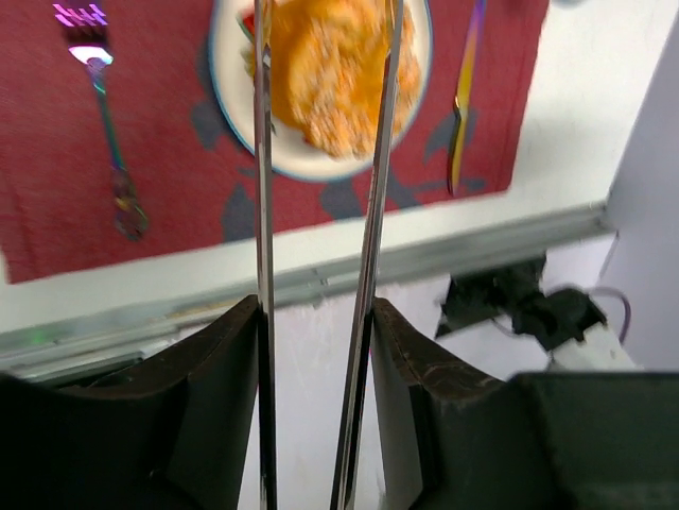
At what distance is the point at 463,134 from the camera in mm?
481

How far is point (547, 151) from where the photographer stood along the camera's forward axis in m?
0.573

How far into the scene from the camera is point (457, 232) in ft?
1.847

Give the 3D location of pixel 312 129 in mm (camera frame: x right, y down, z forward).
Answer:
(-14, -98, 315)

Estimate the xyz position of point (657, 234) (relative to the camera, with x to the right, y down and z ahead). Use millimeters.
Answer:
(548, -42, 693)

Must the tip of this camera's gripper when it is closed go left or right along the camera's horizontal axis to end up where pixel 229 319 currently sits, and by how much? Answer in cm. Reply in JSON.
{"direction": "left", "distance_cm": 2.4}

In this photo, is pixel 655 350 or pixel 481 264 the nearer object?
pixel 481 264

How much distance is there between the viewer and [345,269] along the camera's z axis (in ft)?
1.655

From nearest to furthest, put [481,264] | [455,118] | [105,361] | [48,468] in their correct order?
[48,468], [105,361], [455,118], [481,264]

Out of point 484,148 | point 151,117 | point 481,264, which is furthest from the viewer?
point 481,264

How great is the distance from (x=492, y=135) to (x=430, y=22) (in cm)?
16.9

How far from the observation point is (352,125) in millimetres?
326

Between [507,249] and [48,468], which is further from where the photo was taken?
[507,249]

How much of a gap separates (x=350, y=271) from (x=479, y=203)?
20.1cm

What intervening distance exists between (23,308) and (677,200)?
875 mm

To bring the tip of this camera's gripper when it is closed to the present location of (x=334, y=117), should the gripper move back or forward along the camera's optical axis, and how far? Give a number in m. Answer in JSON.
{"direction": "forward", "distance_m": 0.165}

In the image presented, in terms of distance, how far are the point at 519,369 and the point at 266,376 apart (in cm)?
82.3

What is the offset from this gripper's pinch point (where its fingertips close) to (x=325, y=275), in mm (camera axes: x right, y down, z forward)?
(-2, 3, 345)

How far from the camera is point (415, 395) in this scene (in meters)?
0.069

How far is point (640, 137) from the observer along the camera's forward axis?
2.146 feet

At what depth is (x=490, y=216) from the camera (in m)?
0.579

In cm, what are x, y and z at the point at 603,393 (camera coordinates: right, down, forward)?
(2.2, 1.1, 3.3)

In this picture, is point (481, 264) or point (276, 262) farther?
point (481, 264)

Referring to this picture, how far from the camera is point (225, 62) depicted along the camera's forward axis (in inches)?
12.91

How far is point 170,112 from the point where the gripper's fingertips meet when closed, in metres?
0.259

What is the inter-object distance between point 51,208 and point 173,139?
109 millimetres

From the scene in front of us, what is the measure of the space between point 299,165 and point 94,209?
181 mm
